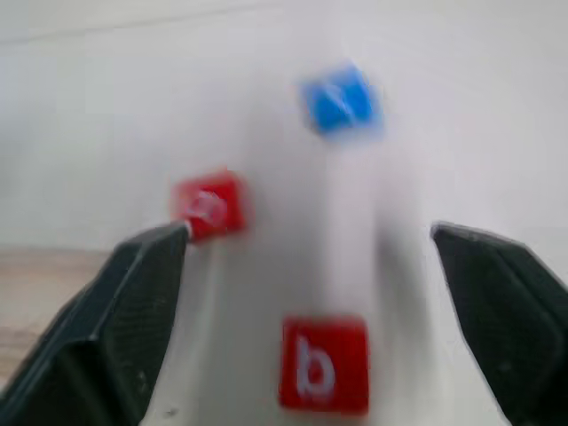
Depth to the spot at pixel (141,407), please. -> I'd say 0.067 meters.
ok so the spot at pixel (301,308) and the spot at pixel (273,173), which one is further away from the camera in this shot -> Looks like the spot at pixel (273,173).
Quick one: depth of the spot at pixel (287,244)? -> About 0.140 meters from the camera.
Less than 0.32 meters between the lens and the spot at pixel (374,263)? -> Yes
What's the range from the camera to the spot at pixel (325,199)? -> That's 0.144 meters.
